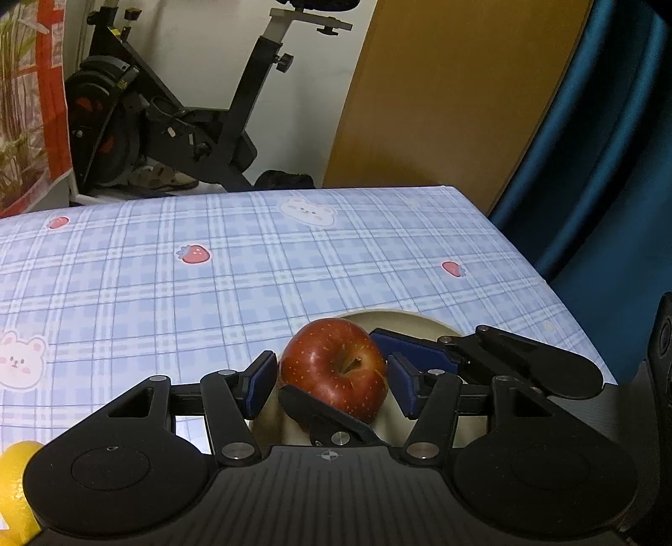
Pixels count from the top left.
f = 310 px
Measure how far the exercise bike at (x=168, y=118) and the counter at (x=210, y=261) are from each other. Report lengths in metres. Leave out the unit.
0.56
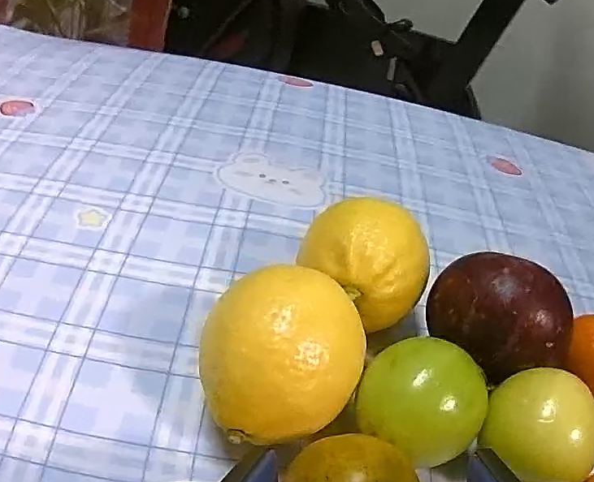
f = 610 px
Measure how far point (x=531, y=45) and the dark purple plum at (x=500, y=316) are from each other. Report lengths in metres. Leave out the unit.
1.20
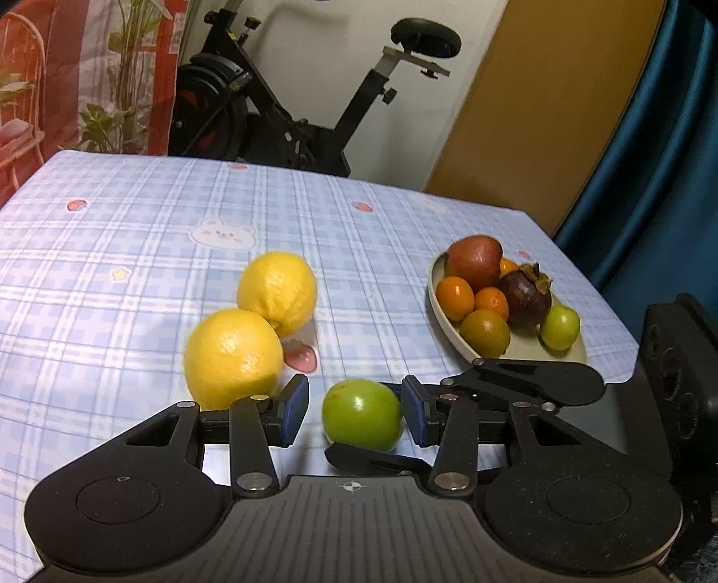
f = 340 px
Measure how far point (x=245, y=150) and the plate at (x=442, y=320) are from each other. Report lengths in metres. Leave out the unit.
1.09
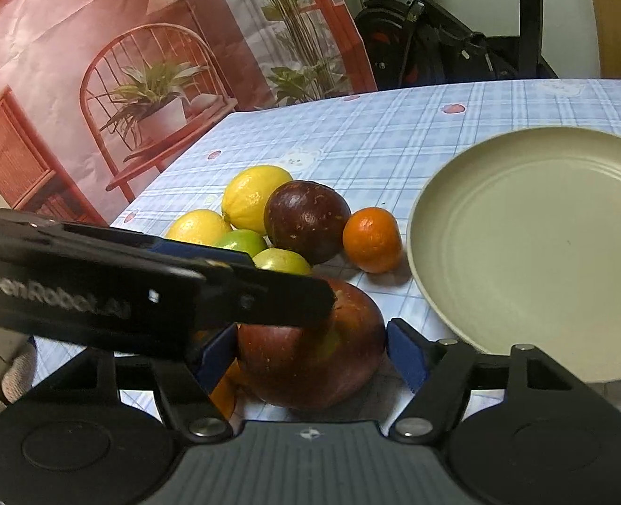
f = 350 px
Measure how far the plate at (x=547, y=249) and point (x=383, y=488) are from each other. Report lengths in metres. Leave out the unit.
0.18
